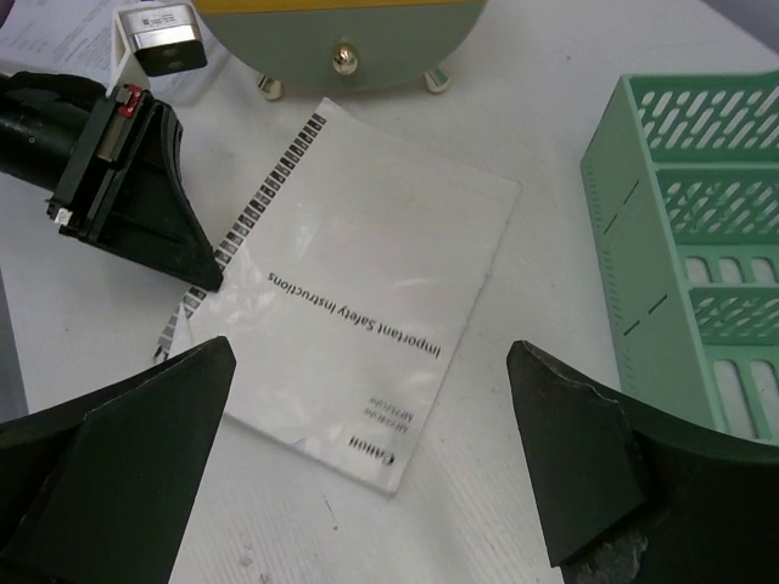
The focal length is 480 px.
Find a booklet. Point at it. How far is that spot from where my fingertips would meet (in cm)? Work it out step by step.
Where the fingertips would meet: at (369, 352), depth ≈ 14.9 cm
Booklet: at (366, 293), depth ≈ 34.8 cm
Forward = object depth - fingertip depth = 34.8 - 14.9 = 19.9 cm
Right of the fingertips ≈ -1.0 cm
Down from the fingertips ≈ -2.0 cm
Straight-line distance = √(forward² + right² + down²) = √(19.9² + (-1.0)² + (-2.0)²) = 20.0 cm
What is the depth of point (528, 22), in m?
0.48
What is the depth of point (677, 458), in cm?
6.5
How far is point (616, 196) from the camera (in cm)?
32.7
